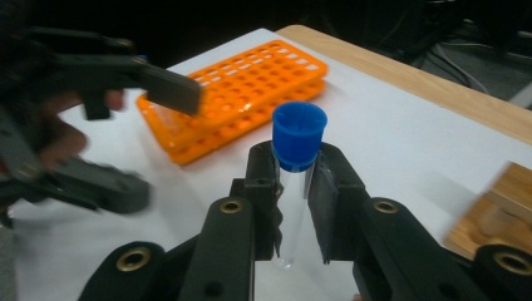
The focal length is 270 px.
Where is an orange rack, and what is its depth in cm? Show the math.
Location: (269, 77)
Edge pixels: (154, 133), (319, 60)
Size in the image = sqrt((319 - 154)^2 + (133 - 60)^2) = 180 px
Physical size ≈ 24.0 cm
Distance from the camera = focal length * physical size / size in the image = 270 * 24.0 / 180 = 36.0 cm
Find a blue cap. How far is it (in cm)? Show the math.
Location: (300, 118)
Edge pixels: (299, 102), (299, 171)
Size in the image = 171 - 102 = 69 px
Physical size ≈ 2.0 cm
Distance from the camera = focal length * physical size / size in the image = 270 * 2.0 / 69 = 7.8 cm
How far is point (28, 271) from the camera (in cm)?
26.3
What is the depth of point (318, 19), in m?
1.499
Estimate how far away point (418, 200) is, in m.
0.271
